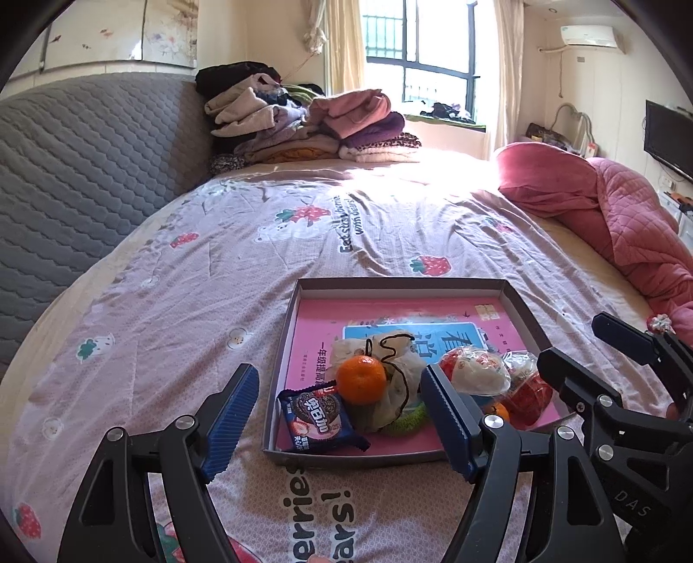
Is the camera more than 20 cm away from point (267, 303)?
Yes.

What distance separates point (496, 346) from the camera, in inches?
11.1 in.

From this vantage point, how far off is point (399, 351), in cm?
22.3 cm.

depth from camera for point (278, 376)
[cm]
24.3 cm.

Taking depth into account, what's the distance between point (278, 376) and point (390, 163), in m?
1.049 m.

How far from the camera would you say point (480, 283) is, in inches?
13.6 in.

